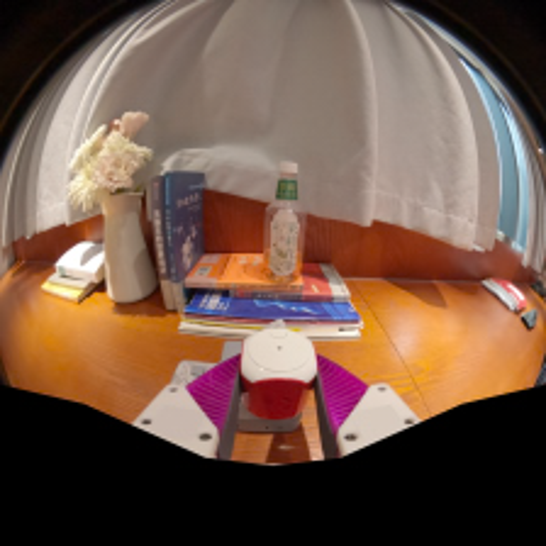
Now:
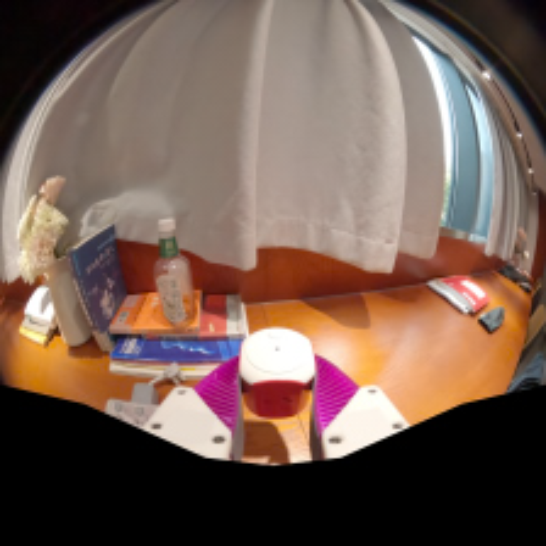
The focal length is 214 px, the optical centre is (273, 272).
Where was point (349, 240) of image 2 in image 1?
[439, 217]
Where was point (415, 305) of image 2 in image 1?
[476, 297]
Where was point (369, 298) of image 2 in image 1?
[440, 285]
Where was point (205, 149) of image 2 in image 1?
[321, 113]
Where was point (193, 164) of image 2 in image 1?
[304, 126]
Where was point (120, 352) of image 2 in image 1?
[199, 308]
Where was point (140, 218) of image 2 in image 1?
[238, 169]
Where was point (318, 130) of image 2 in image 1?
[407, 120]
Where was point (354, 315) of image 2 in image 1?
[432, 297]
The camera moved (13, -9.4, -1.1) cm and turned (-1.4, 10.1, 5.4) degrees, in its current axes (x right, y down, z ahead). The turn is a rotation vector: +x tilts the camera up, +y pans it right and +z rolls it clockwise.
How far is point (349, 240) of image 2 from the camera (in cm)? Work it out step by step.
Same point in image 1: (439, 217)
Lens distortion: too large to triangulate
Depth ~ 40.9 cm
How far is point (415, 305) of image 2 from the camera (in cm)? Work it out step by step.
Same point in image 1: (476, 297)
Lens distortion: too large to triangulate
Depth ~ 55.7 cm
